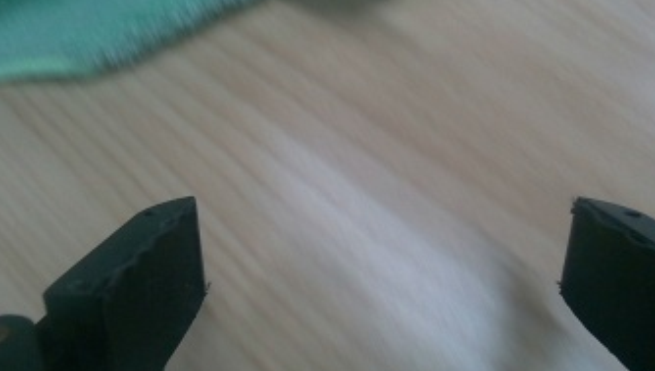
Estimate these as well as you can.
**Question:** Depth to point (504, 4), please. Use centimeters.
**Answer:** approx. 15.7 centimeters

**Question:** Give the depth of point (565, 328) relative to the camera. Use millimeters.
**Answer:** approx. 104 millimeters

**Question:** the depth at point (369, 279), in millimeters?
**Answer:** approx. 114 millimeters

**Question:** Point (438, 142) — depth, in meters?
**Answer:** approx. 0.132 meters

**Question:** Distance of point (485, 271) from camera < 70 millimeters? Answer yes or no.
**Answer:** no

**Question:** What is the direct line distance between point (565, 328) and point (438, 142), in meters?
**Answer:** approx. 0.062 meters

